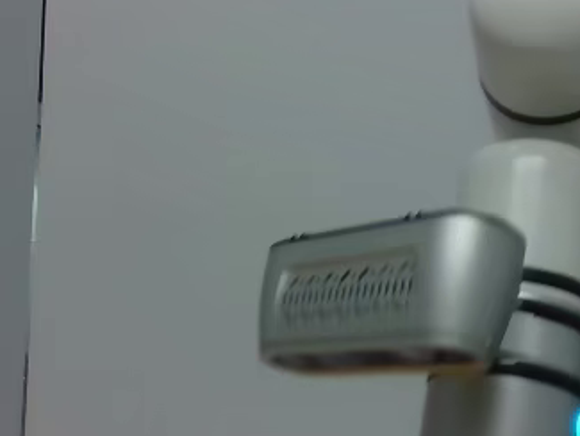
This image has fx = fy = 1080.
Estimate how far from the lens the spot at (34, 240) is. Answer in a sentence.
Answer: Seen from the camera, the spot at (34, 240) lies at a depth of 83.4 cm.
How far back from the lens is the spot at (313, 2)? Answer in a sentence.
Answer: The spot at (313, 2) lies at roughly 84.0 cm from the camera.
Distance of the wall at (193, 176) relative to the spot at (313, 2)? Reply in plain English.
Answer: Straight-line distance, the spot at (313, 2) to the wall at (193, 176): 16.0 cm.
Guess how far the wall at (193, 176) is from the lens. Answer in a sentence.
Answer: The distance from the camera to the wall at (193, 176) is 83.4 cm.
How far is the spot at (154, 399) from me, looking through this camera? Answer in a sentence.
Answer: The photo places the spot at (154, 399) at a depth of 82.3 cm.
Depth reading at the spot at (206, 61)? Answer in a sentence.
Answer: The camera sees the spot at (206, 61) at a depth of 84.0 cm.
